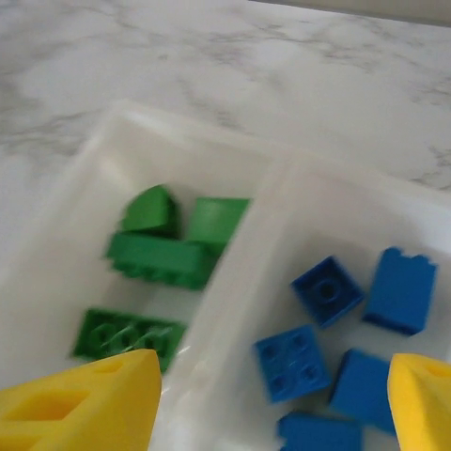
How far ahead of your fingertips is the small blue plastic brick near (292,364), counting only the way the gripper faces (mm)? Roughly is fine. Return JSON. Answer: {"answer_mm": 73}
What's the along-axis gap between the gripper tips and the blue lego near (398,304) (mm)? Roughly is fine. Return JSON. Answer: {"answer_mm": 96}
Is the tool tip left of the blue lego near (398,304)? Return JSON. Answer: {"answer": true}
The gripper needs to line up with the small blue plastic brick near (292,364); what side-to-side move does that take (mm)? Roughly is fine. Return JSON. Use signs: + is right. Answer: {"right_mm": 9}
